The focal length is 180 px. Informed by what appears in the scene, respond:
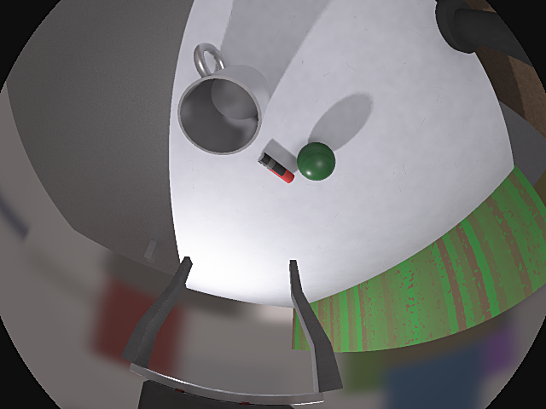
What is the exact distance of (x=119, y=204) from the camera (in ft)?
5.898

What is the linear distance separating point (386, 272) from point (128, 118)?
6.109 ft

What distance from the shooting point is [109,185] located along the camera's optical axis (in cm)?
153.2

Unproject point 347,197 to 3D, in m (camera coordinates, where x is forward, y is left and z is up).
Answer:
(0.345, -0.149, 0.014)

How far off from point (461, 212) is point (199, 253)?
88.2 centimetres

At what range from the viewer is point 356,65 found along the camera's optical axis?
6.59 inches

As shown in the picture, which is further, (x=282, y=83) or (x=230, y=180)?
(x=230, y=180)

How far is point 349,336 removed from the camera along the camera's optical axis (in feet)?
2.203

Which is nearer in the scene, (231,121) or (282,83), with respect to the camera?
(282,83)

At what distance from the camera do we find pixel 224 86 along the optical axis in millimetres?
201

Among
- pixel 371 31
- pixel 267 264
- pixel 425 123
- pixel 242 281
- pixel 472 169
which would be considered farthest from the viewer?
pixel 242 281

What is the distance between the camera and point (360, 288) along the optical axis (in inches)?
29.63

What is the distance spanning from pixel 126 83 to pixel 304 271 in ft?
5.088

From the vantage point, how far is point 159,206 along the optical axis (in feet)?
5.730

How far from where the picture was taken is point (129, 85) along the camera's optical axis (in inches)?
30.83

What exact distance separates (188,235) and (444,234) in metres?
0.853

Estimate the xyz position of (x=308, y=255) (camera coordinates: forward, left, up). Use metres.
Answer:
(0.540, -0.108, -0.155)

